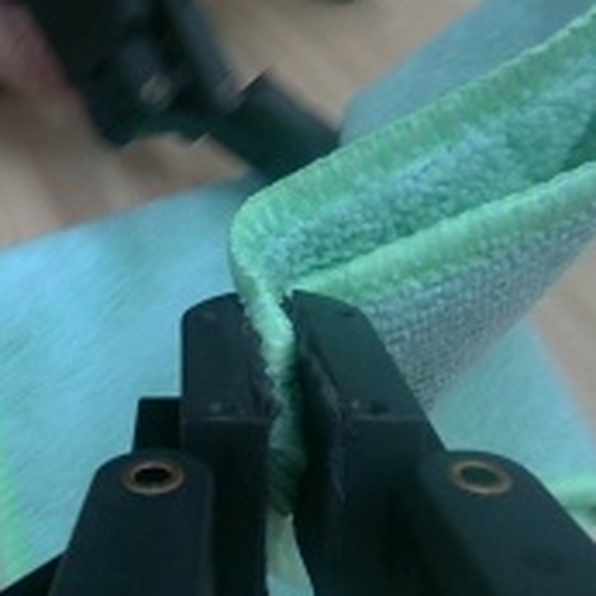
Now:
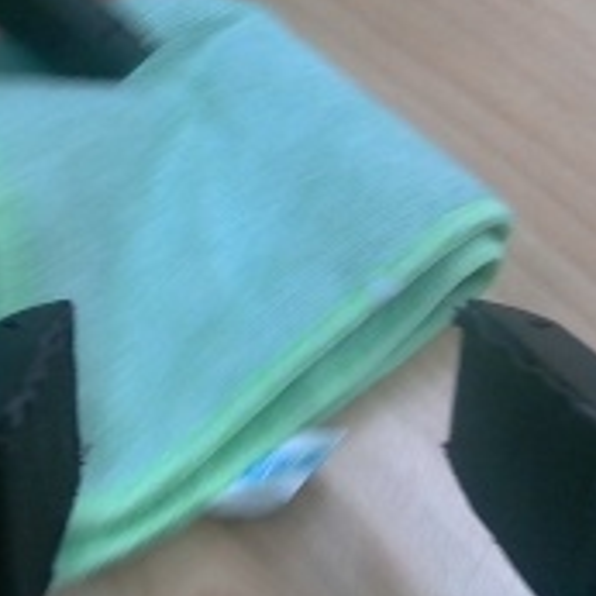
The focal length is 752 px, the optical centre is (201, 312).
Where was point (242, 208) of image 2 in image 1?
hidden
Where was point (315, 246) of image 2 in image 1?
hidden
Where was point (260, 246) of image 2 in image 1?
hidden
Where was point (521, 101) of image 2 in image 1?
out of view
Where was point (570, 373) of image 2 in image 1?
on the gripper
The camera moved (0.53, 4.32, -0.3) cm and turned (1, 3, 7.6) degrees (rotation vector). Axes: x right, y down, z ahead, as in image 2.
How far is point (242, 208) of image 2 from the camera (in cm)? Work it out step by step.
Match in image 1: hidden, so can't triangulate
Depth by eye ~ 15.9 cm
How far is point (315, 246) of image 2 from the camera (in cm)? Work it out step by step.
Match in image 1: hidden, so can't triangulate
Depth by eye ~ 14.2 cm
